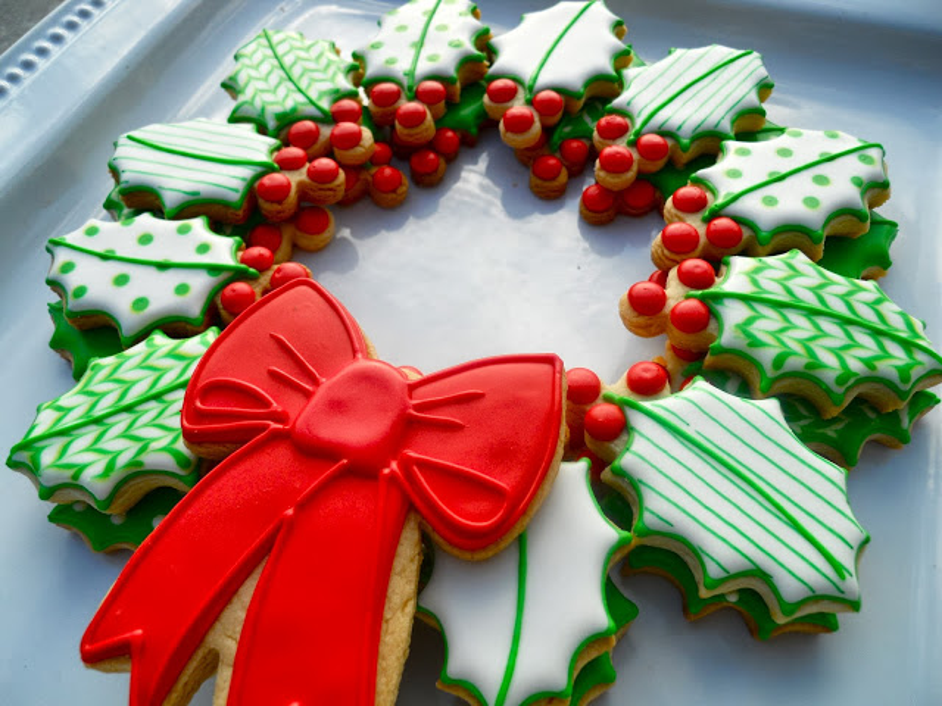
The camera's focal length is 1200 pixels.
What's the distance from my viewpoint to the green holly leaf cookie near x=739, y=500? Measure in cm.
Answer:
29.7 cm
Estimate the green holly leaf cookie near x=739, y=500's real width, not how big it looks in the image. Measure in cm.
Answer:
4.1 cm
The white cookie with green polka dot near x=143, y=272 length? Measure in cm.
Answer:
6.0 cm
